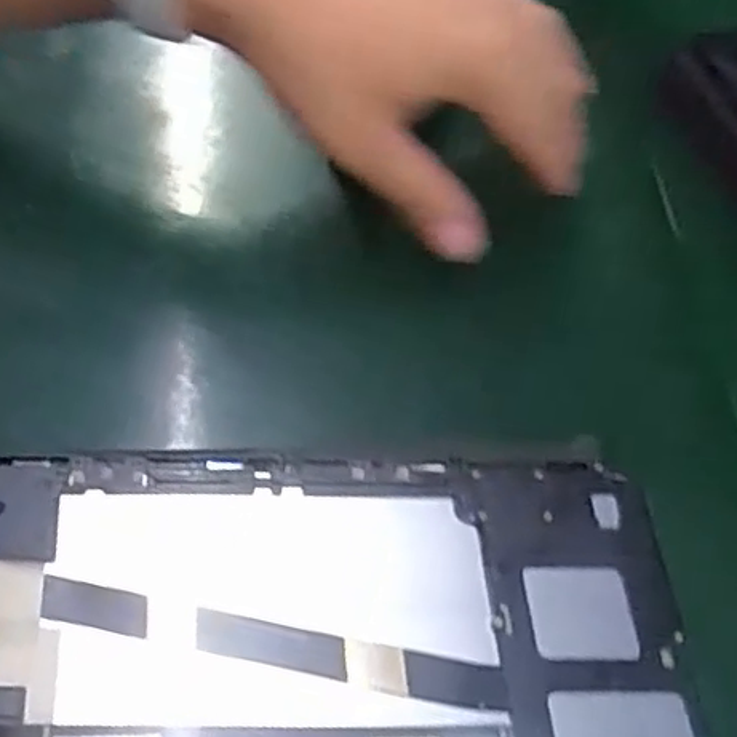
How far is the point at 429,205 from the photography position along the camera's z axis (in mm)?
357

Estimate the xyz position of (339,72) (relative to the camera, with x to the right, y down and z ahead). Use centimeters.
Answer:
(-1.1, -10.6, 32.0)

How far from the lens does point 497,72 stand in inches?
13.20

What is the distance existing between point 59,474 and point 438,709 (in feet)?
0.458

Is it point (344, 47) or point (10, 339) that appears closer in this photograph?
point (344, 47)

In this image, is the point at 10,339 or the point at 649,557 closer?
the point at 649,557

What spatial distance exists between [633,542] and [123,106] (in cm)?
28.4

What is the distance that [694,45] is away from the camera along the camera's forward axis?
0.476m

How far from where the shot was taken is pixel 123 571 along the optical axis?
28.2 centimetres

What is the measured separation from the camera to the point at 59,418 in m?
0.343

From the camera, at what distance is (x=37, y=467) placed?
291 millimetres

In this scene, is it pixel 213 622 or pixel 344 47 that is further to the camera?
pixel 344 47

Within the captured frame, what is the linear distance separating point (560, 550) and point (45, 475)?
17.3 centimetres

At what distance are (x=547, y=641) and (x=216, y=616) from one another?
0.340ft

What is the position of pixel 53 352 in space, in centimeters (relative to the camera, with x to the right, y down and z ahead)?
(-13.1, -0.6, 35.7)

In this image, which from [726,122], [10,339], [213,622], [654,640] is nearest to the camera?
[213,622]

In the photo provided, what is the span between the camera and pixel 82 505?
0.289 m

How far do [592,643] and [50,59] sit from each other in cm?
34.7

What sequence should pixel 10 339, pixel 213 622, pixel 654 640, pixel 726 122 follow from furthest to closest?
pixel 726 122 → pixel 10 339 → pixel 654 640 → pixel 213 622

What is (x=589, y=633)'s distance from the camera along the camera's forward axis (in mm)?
305

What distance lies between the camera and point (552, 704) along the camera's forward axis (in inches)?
11.42

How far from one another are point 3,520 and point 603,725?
0.637ft

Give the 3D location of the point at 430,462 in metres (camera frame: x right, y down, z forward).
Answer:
(0.019, 0.032, 0.321)
